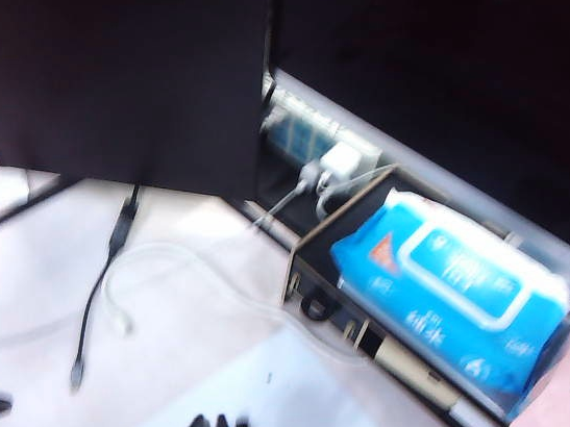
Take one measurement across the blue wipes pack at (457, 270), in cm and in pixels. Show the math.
Real span ≈ 13.7 cm
Opposite edges: (413, 341), (484, 229)
Apparent span = √((484 - 413)² + (341 - 229)²) = 133 px
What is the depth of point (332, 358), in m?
0.569
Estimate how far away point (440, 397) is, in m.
0.488
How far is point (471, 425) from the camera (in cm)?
48.2
